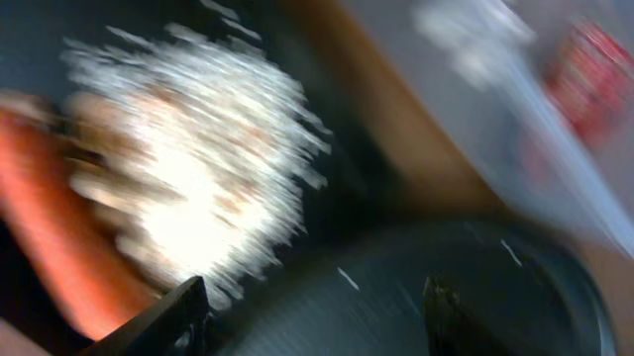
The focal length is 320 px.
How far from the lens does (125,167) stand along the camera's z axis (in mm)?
176

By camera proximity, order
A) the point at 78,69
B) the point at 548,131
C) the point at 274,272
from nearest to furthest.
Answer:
the point at 78,69 → the point at 274,272 → the point at 548,131

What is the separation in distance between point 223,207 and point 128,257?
0.189ft

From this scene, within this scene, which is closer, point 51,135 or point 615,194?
point 51,135

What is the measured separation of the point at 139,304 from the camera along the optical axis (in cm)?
16.5

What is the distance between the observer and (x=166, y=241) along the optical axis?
187 mm

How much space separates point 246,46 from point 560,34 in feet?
0.76

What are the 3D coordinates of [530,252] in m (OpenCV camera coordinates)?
(0.167, 0.058, 0.250)

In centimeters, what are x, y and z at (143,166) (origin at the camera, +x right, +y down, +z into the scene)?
(-9.7, -0.7, 17.8)

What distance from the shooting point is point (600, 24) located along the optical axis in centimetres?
24.7

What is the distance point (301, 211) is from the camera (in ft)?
0.68

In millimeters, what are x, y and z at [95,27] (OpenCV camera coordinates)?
(-115, -79, 165)

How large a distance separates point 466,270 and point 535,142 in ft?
0.37

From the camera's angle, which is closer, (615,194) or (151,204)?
(151,204)

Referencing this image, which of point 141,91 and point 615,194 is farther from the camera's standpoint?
point 615,194

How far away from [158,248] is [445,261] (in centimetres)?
19.7

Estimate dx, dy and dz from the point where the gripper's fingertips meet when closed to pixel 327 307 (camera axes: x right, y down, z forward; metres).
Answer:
(0.008, 0.055, 0.127)

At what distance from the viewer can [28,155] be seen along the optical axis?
0.16 meters

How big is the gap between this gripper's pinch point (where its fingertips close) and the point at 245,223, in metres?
0.11

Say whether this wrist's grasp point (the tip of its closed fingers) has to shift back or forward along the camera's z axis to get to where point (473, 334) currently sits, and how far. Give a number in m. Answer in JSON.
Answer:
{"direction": "back", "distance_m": 0.028}

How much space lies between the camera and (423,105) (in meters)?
0.22

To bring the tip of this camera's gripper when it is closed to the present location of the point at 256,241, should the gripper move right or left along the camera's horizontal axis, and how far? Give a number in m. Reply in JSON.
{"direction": "left", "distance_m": 0.038}

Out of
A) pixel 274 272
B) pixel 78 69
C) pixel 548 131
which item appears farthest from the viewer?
pixel 548 131

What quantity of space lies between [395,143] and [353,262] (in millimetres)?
86

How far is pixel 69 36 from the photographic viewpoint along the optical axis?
163 millimetres

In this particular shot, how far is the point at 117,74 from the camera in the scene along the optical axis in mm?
170

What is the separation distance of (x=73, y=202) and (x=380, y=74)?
191 millimetres
